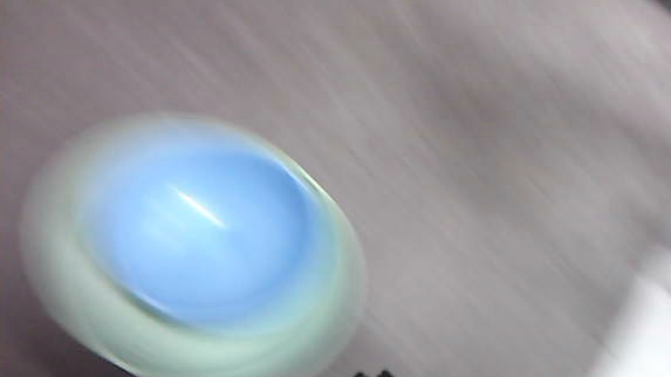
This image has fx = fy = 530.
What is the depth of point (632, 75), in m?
0.715
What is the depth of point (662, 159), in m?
0.627
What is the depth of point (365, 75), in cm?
55.6
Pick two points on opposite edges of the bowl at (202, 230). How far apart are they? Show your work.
True size ~ 25.9 cm
Edge pixels: (41, 171), (350, 340)
Size in pixels = sqrt((350 - 41)**2 + (340 - 171)**2) = 352 px
